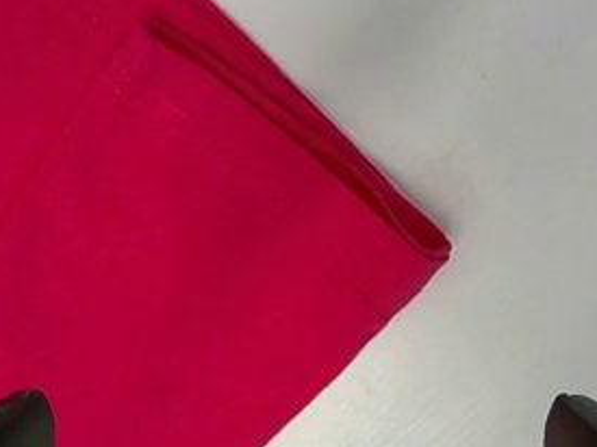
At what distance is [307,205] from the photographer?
0.903 feet

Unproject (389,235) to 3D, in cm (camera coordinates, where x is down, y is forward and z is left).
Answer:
(0.4, 27.8, -2.9)

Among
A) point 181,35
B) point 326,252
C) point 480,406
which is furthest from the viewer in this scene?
point 480,406

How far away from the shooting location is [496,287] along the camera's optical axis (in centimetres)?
29.0

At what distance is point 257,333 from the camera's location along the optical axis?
0.289 m

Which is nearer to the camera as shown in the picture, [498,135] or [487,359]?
[498,135]

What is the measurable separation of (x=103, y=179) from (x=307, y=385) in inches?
3.88

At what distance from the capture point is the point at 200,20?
0.851 ft

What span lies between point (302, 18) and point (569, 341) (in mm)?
144

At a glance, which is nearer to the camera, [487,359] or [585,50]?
[585,50]

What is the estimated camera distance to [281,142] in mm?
269

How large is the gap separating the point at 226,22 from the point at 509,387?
15.8 cm

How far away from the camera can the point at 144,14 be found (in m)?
0.258

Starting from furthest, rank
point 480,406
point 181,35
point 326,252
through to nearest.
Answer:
point 480,406 > point 326,252 > point 181,35

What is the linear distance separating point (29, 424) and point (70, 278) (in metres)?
0.150

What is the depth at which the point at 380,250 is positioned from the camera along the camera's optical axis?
11.05 inches

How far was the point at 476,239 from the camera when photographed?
0.285 metres

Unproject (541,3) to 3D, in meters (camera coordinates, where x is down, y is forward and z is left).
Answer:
(-0.066, 0.263, -0.073)

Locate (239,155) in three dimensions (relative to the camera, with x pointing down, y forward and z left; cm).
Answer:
(-2.1, 27.0, 1.8)

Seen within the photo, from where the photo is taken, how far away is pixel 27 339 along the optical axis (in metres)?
0.286

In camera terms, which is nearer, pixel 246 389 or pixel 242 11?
pixel 242 11
